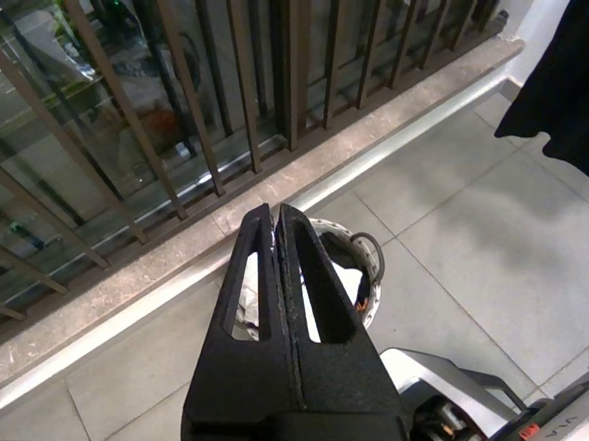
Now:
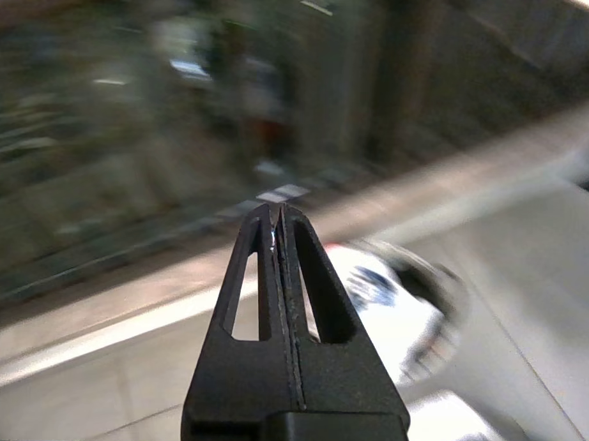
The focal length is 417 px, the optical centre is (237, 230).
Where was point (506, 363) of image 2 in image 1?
[426, 299]
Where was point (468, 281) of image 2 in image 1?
[382, 231]
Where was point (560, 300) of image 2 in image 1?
[461, 230]
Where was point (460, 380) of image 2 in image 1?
[391, 325]
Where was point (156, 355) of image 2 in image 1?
[100, 377]
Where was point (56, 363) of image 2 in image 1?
out of view
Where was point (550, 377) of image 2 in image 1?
[465, 302]
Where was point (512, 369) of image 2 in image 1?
[433, 303]
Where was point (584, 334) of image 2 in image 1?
[485, 256]
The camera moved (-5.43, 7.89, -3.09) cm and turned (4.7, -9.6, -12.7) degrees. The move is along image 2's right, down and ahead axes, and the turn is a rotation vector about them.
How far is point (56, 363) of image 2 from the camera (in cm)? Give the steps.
Match in image 1: out of view, so can't triangulate
Depth ≈ 137.9 cm
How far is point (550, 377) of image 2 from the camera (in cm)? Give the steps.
Match in image 1: (465, 302)
Lens distortion: too large to triangulate
Depth ≈ 118.2 cm
